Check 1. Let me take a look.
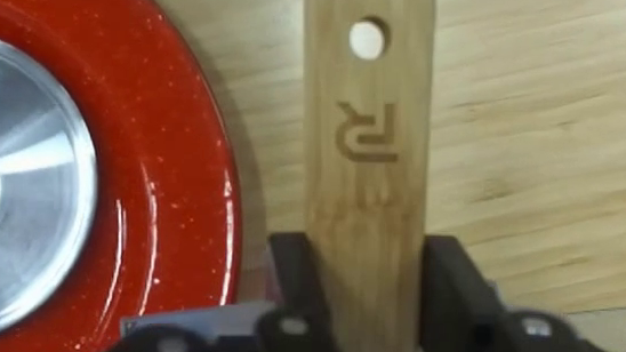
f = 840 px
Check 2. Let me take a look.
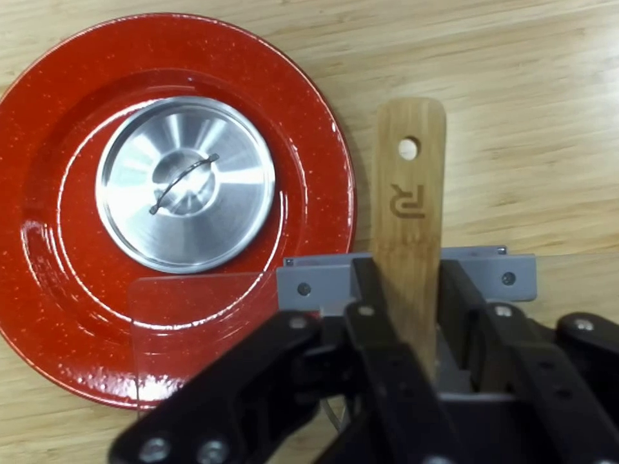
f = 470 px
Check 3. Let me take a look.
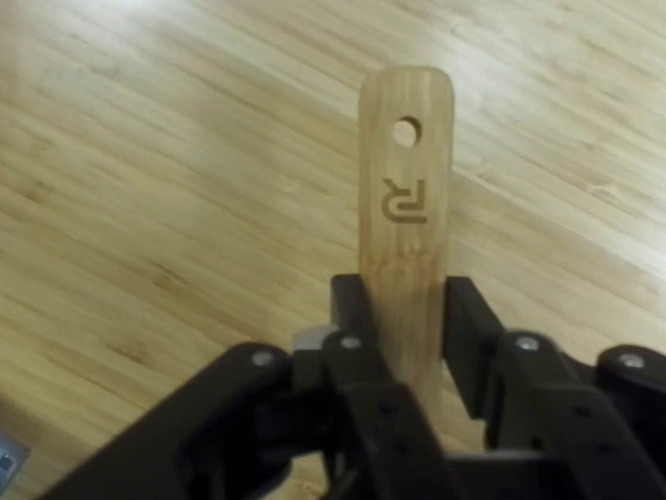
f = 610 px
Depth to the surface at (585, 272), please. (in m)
0.239 metres.
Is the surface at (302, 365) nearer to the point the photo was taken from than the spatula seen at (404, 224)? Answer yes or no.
Yes.
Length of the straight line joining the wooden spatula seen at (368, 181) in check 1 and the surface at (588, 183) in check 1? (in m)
0.204 metres.
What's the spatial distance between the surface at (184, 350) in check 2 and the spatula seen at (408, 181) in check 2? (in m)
0.206 metres.
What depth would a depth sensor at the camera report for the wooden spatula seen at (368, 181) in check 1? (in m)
0.161 metres.
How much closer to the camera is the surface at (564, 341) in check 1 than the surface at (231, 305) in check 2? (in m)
0.182 metres.
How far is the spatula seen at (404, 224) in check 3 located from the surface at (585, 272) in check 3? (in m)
0.112 metres.
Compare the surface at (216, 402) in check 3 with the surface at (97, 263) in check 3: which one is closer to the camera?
The surface at (216, 402) in check 3.
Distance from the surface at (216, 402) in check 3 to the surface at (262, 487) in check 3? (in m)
0.025 metres.
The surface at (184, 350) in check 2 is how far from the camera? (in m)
0.303 metres.
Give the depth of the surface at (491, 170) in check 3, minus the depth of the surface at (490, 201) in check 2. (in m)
-0.077 metres.
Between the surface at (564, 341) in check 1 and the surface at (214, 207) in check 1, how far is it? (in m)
0.197 metres.
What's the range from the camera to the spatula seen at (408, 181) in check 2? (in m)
0.157 metres.
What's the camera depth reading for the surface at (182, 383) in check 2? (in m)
0.294 metres.
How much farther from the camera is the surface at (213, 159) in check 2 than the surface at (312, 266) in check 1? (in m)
0.168 metres.
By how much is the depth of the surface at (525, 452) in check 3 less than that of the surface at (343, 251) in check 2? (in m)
0.192 metres.
